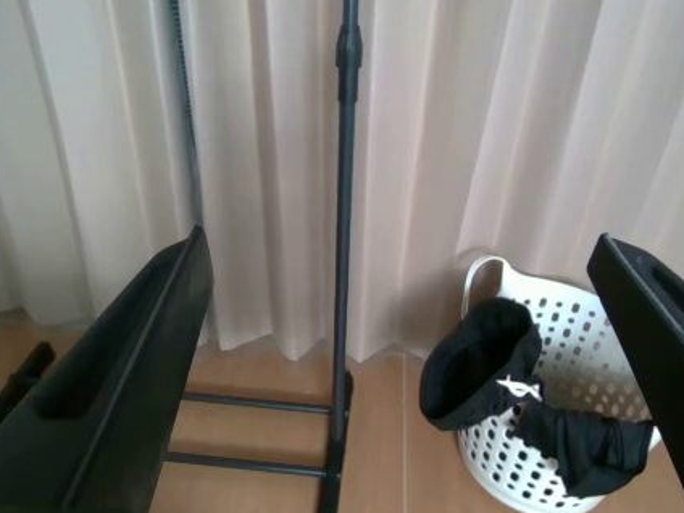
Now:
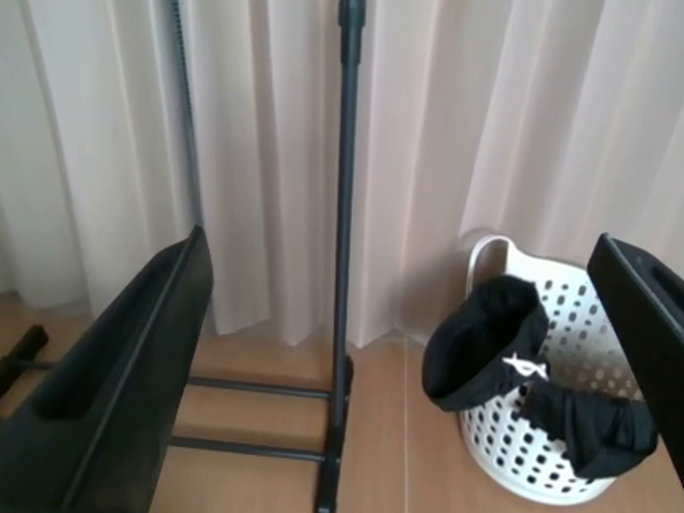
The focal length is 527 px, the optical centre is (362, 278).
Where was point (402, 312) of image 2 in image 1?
[401, 326]
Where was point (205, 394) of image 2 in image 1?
[207, 410]
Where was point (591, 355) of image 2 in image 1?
[584, 370]
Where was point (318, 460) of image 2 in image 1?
[319, 475]
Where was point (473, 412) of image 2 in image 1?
[469, 429]
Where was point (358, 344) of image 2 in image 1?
[358, 358]
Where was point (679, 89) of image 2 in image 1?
[669, 114]
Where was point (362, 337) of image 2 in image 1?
[361, 352]
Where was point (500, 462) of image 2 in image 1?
[496, 477]
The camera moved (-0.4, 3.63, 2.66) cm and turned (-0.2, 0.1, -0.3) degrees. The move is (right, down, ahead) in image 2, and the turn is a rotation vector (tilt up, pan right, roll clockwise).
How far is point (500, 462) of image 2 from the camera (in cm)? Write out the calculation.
Same point in image 1: (496, 477)
Lens distortion: small
With the camera's turn undone = (496, 477) rotated by (0.2, -0.1, 0.3) degrees = (494, 476)
Parallax in y = 476 - 462 = 14 px
Pixels from centre = 476 - 278 = 198 px
Depth = (focal length * move down - pixels from centre * move ahead) / parallax = (527 * 3.63 - 198 * 2.66) / 14 = (1913.01 - 526.68) / 14 = 1386.33 / 14 = 99.0 cm
